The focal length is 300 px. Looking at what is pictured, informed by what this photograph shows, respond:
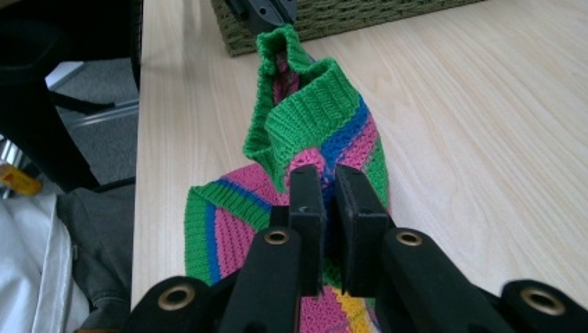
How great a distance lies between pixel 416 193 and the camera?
0.234 meters

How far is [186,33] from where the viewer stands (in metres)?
0.389

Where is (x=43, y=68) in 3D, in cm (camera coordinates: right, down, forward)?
(-28.4, -11.1, 34.1)

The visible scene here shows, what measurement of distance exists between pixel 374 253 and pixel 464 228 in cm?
17.6

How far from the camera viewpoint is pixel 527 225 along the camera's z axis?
0.212 metres

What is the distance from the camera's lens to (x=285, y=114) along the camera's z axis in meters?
0.130

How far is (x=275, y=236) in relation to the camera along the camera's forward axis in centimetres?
7.0

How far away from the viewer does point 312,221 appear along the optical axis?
7.4 centimetres

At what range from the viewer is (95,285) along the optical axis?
0.299 m

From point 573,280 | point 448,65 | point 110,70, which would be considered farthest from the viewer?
point 110,70

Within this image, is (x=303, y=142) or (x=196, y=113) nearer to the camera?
(x=303, y=142)

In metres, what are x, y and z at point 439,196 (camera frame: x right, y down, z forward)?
(0.112, 0.023, 0.231)

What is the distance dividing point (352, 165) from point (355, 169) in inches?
0.59

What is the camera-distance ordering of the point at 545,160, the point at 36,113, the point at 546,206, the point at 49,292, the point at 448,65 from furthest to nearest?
the point at 36,113, the point at 448,65, the point at 49,292, the point at 545,160, the point at 546,206

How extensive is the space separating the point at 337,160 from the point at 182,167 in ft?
0.622

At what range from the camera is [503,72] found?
296mm

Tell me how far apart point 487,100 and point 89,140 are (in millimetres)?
1350

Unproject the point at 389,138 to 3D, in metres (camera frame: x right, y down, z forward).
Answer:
(0.084, -0.025, 0.265)

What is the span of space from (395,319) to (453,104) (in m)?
0.265

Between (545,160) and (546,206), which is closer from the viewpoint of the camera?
(546,206)

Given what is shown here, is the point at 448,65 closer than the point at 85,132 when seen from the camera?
Yes

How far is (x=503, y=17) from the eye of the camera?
34.4cm

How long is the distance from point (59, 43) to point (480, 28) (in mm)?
487
